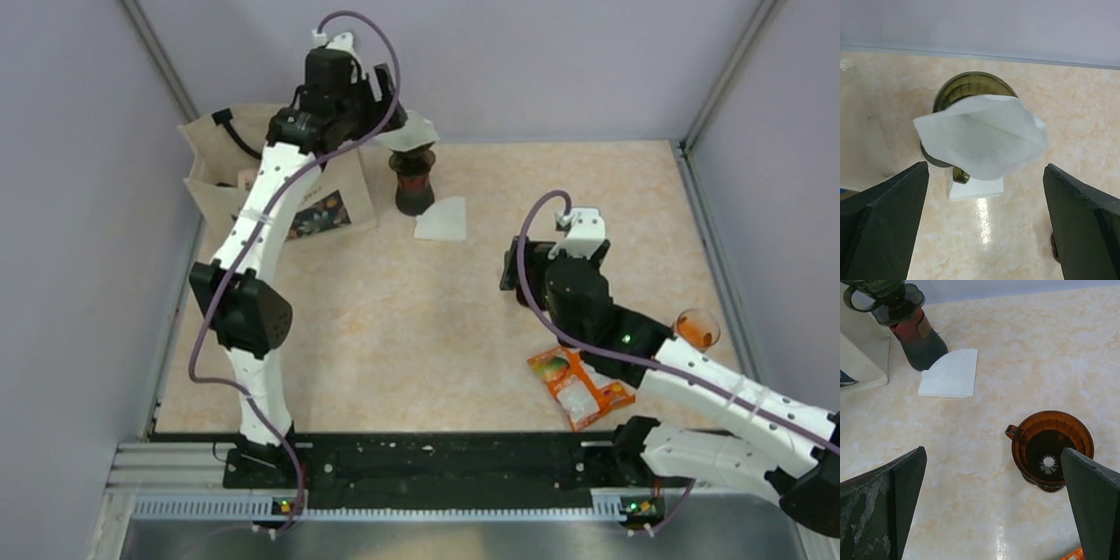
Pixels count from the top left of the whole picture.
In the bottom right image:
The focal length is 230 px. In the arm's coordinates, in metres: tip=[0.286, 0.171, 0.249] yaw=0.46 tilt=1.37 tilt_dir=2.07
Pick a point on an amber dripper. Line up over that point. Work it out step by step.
Amber dripper: pixel (1052, 448)
Where the gripper would land: (1022, 505)
Gap right in the image ≈ 0.052 m
Gap up in the image ≈ 0.086 m
Image right, in the arm's axes = (cos(yaw), sin(yaw)) = (cos(0.46), sin(0.46)) = (0.896, 0.444)
Image up, in the arm's axes = (-sin(yaw), cos(yaw)) = (-0.444, 0.896)
Move = gap right × image right + gap up × image up = 0.052 × (0.896, 0.444) + 0.086 × (-0.444, 0.896) = (0.008, 0.100) m
Target = tip + move = (0.286, 0.171) + (0.008, 0.100) = (0.294, 0.271) m
Length of the move = √(0.008² + 0.100²) = 0.100 m
Already lined up (within 0.02 m)? 0.100 ≥ 0.02, so no
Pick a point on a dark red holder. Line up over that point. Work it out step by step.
Dark red holder: pixel (923, 337)
Where the gripper would land: (1022, 505)
Gap right in the image ≈ -0.167 m
Gap up in the image ≈ 0.294 m
Image right, in the arm's axes = (cos(yaw), sin(yaw)) = (cos(0.46), sin(0.46)) = (0.896, 0.444)
Image up, in the arm's axes = (-sin(yaw), cos(yaw)) = (-0.444, 0.896)
Move = gap right × image right + gap up × image up = -0.167 × (0.896, 0.444) + 0.294 × (-0.444, 0.896) = (-0.280, 0.189) m
Target = tip + move = (0.286, 0.171) + (-0.280, 0.189) = (0.006, 0.360) m
Length of the move = √((-0.280)² + 0.189²) = 0.338 m
Already lined up (within 0.02 m)? 0.338 ≥ 0.02, so no
